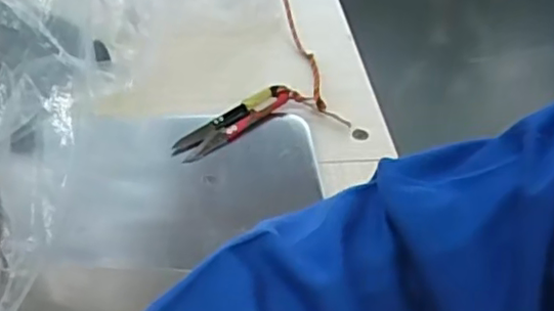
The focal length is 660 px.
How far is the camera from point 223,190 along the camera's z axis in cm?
44.4

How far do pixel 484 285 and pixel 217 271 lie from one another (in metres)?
0.118

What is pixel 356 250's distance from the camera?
321 mm

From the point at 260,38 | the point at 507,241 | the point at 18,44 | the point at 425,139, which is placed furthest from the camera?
the point at 425,139

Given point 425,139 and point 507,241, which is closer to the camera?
point 507,241

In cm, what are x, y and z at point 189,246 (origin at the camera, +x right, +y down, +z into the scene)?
(-5.7, 5.9, 43.0)

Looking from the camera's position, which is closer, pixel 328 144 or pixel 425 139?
pixel 328 144

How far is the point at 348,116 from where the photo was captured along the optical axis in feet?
1.679

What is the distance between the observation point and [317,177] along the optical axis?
46.0 centimetres

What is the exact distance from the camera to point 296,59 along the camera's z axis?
570mm

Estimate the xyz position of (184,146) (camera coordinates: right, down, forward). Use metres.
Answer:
(-0.066, -0.006, 0.470)

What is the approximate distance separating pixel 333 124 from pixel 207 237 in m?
0.142

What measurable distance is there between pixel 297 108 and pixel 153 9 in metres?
0.139

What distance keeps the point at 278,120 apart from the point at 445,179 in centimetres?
18.7

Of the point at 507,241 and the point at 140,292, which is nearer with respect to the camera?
the point at 507,241

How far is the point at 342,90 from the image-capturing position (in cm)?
54.0

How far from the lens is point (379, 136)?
1.647ft

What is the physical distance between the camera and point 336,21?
24.35 inches

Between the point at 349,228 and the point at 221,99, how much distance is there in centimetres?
23.3

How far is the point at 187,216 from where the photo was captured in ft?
1.424

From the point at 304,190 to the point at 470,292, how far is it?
0.165 meters

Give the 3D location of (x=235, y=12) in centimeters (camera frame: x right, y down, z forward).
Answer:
(-3.8, -12.8, 58.7)

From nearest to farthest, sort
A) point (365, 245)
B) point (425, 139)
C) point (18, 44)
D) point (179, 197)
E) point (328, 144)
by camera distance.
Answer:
point (365, 245)
point (18, 44)
point (179, 197)
point (328, 144)
point (425, 139)
